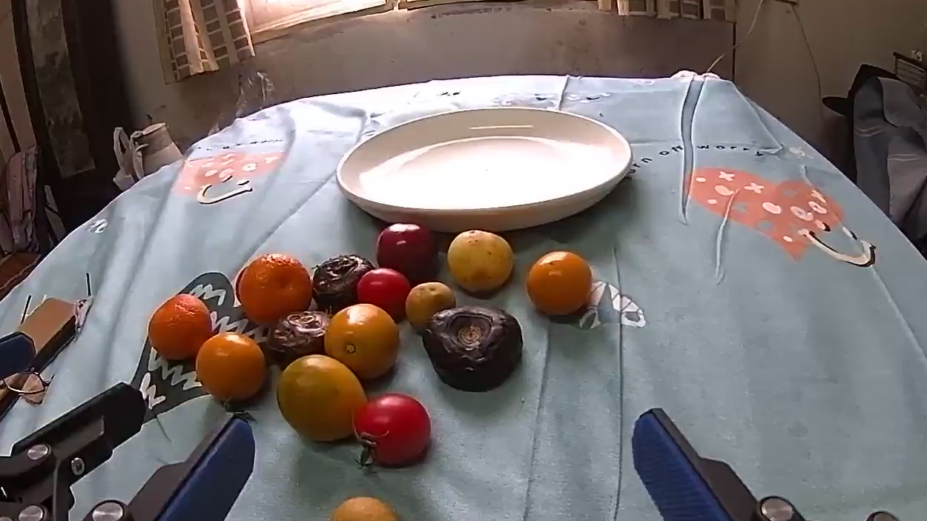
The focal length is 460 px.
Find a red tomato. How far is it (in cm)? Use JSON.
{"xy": [391, 425], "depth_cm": 17.7}
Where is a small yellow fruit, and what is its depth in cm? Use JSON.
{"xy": [477, 258], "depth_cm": 26.2}
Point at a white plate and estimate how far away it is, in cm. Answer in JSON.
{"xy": [506, 167], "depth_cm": 41.2}
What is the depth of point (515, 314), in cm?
25.3
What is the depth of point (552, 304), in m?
0.241
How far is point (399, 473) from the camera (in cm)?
18.0
